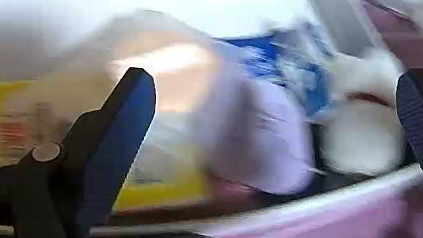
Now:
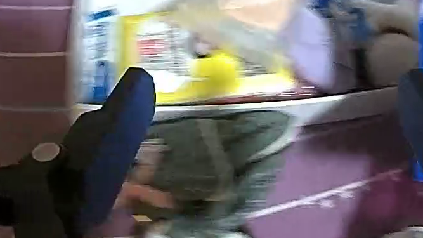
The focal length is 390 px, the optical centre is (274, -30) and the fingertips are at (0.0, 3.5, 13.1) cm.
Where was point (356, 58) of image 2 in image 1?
[312, 140]
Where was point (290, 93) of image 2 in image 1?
[207, 205]
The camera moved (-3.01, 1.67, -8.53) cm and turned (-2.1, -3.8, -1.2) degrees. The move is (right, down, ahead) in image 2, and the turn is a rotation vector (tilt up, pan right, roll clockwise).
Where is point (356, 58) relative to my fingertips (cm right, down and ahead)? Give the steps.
In image 1: (312, 140)
Lens distortion: large, but it mostly cancels out here
Corrected for the turn = (312, 140) rotated by (2.1, 3.8, 1.2) degrees = (334, 126)
Parallax in y = 126 − 58 = 68 px
Pixels from centre = 126 − (-30) = 156 px
Depth = (focal length × move down − pixels from centre × move ahead) ÷ parallax = (390 × 1.67 − 156 × (-8.53)) ÷ 68 = (651.3 − (-1330.68)) ÷ 68 = 1981.98 ÷ 68 = 29.1 cm
Right of the camera ≈ 6.3 cm
Down from the camera ≈ 6.8 cm
From the fingertips = (right, down, depth) − fingertips = (6.3, 6.8, 29.1) − (0.0, 3.5, 13.1) = (6.3, 3.3, 16.0) cm
Between the fingers? no
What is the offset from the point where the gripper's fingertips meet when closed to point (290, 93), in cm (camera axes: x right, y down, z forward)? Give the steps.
In image 1: (207, 205)
Lens distortion: too large to triangulate
Depth by eye ≈ 23.2 cm
Right of the camera ≈ 0.9 cm
Down from the camera ≈ 7.6 cm
From the fingertips = (right, down, depth) − fingertips = (0.9, 7.6, 23.2) − (0.0, 3.5, 13.1) = (0.9, 4.1, 10.1) cm
Between the fingers? no
